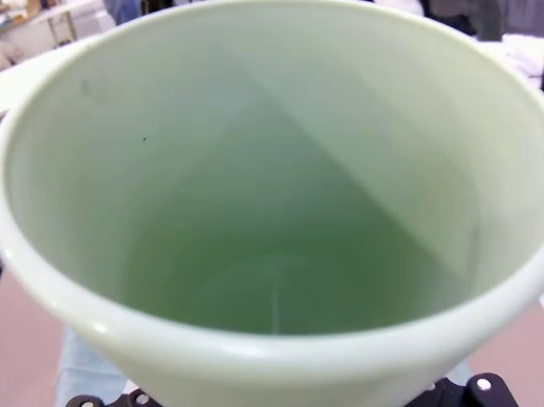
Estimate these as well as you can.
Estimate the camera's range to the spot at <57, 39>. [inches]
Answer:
128.8 inches, roughly.
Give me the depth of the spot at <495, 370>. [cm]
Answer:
Somewhere near 26.6 centimetres.
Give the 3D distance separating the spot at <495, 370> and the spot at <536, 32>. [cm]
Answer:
roughly 413.3 centimetres
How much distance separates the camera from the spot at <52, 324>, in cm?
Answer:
Its depth is about 34.3 centimetres.
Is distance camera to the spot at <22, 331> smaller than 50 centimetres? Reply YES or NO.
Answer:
YES.
